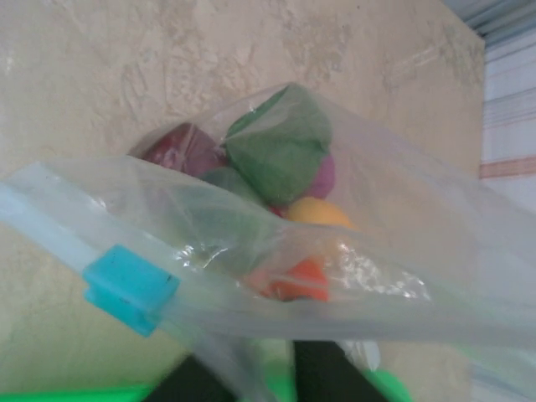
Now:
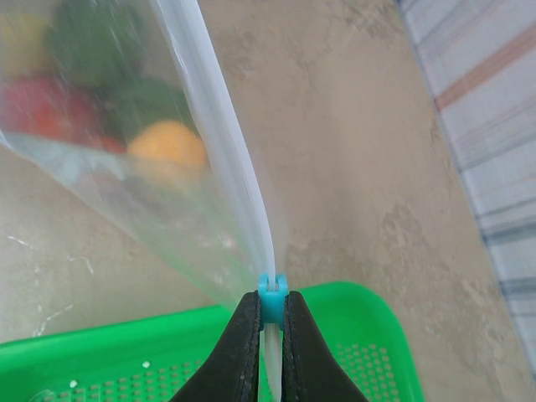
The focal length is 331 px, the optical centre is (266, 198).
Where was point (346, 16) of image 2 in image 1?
[441, 45]
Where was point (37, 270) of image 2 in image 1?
[35, 247]
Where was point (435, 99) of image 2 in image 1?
[482, 165]
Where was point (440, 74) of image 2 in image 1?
[498, 144]
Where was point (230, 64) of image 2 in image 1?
[320, 57]
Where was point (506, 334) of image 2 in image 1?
out of view
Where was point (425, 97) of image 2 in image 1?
[476, 162]
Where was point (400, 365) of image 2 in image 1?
out of view
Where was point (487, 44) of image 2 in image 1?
out of view
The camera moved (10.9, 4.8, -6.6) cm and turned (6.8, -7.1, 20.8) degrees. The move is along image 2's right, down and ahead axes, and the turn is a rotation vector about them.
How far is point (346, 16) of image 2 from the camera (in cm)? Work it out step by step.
In image 1: (441, 45)
Lens distortion: small
Corrected for the turn = (441, 45) rotated by (-6.8, 7.1, -20.8) degrees = (423, 23)
Shift in x = 423 − 346 = 77 px
Pixels from centre = 423 − 266 = 157 px
Depth = (focal length × move right − pixels from centre × move ahead) ÷ shift = (331 × 10.9 − 157 × (-6.6)) ÷ 77 = (3607.9 − (-1036.2)) ÷ 77 = 4644.1 ÷ 77 = 60.3 cm
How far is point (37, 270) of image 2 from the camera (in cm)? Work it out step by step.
In image 1: (35, 247)
Lens distortion: small
Corrected for the turn = (35, 247) rotated by (-6.8, 7.1, -20.8) degrees = (121, 352)
Shift in x = 121 − 37 = 84 px
Pixels from centre = 121 − 266 = -145 px
Depth = (focal length × move right − pixels from centre × move ahead) ÷ shift = (331 × 10.9 − (-145) × (-6.6)) ÷ 84 = (3607.9 − 957) ÷ 84 = 2650.9 ÷ 84 = 31.6 cm
